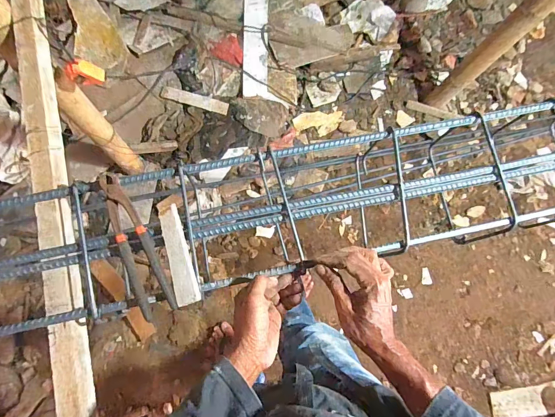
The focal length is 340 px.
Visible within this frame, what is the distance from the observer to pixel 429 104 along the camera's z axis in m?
1.49

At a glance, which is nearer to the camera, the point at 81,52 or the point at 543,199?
the point at 81,52

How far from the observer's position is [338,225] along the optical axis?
1362 mm

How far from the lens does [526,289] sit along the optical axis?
1301 millimetres

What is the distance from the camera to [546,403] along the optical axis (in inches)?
48.29

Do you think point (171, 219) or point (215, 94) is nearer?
point (171, 219)

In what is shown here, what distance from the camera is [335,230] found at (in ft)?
4.46

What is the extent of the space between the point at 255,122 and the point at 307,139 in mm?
235

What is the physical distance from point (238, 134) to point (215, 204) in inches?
11.49

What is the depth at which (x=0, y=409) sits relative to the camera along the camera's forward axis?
1.19 meters

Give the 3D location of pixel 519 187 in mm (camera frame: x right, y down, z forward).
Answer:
(950, -82, 1379)

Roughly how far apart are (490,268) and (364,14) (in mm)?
1188

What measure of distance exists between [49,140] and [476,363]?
1.45 metres

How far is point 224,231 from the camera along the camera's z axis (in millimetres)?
1341

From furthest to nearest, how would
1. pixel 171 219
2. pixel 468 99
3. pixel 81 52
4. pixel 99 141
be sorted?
pixel 468 99
pixel 81 52
pixel 99 141
pixel 171 219

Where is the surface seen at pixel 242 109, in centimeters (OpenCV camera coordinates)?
(-14.0, -39.1, 133.9)

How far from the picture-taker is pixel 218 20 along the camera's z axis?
4.545ft

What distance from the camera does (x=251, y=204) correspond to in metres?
1.37

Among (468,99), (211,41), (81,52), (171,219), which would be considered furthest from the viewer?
(468,99)

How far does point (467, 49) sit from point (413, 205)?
796 mm

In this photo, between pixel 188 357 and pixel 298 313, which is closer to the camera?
pixel 298 313

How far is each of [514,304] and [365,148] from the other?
800mm

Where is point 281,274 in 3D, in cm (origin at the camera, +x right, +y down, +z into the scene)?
(0.6, 9.9, 51.7)
